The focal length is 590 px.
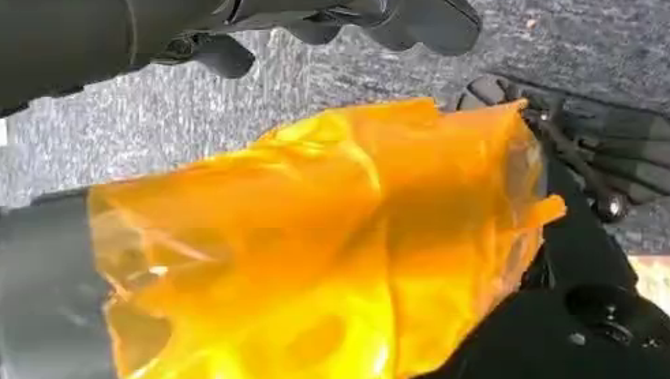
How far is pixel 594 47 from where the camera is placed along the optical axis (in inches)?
22.51

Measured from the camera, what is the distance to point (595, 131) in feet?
1.902

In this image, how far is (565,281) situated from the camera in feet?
1.002

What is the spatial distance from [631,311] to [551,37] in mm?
376

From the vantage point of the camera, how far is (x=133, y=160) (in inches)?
41.37

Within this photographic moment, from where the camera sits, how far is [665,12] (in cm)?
53.1

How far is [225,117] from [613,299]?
0.687 metres

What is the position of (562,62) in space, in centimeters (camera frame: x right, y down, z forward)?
(22.9, -12.9, 59.2)

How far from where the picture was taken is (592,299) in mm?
295

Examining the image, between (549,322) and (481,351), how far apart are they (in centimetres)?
4.5

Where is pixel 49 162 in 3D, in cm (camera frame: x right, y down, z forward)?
(-60.1, -5.6, 121.4)

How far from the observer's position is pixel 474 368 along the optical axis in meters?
0.224

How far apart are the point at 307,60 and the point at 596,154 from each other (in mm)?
375

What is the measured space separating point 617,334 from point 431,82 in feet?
1.454

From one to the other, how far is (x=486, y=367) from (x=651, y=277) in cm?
47.4

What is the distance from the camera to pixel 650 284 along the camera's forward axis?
618mm

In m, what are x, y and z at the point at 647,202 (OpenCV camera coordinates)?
(0.312, 0.013, 0.587)

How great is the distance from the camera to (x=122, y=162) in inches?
42.17
